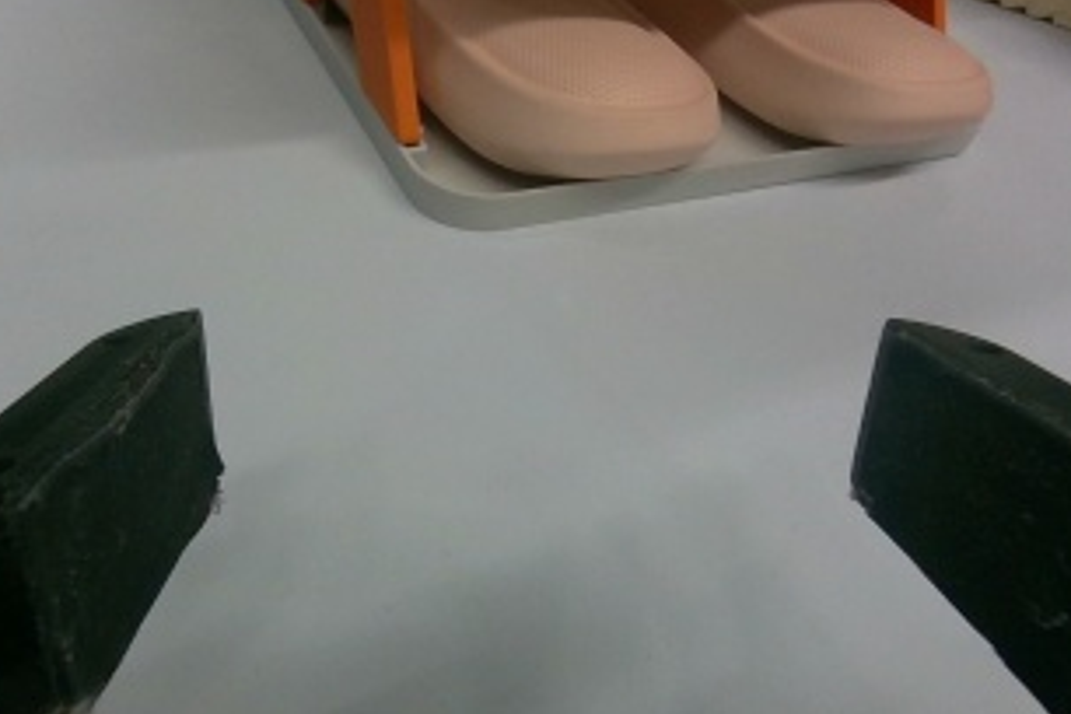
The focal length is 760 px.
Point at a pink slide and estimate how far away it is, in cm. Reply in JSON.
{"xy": [561, 85], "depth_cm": 21.8}
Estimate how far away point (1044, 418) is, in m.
0.072
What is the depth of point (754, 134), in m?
0.284
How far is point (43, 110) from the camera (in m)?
0.243
